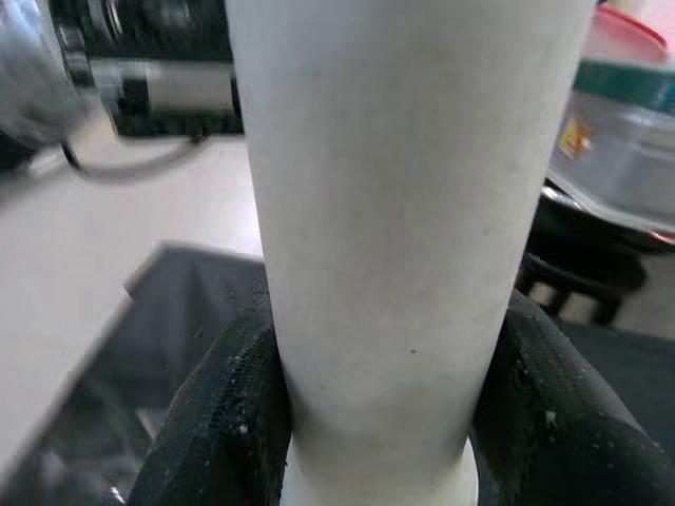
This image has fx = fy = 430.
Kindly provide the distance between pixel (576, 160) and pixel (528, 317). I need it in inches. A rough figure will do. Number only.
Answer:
29
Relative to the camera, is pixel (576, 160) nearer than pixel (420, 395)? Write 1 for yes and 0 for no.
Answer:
0
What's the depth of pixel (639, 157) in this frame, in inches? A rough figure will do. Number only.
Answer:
23
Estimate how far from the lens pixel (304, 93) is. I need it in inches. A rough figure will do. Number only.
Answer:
2
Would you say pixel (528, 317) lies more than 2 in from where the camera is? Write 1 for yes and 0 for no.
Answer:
1
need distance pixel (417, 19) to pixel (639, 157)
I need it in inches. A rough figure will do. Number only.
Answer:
27
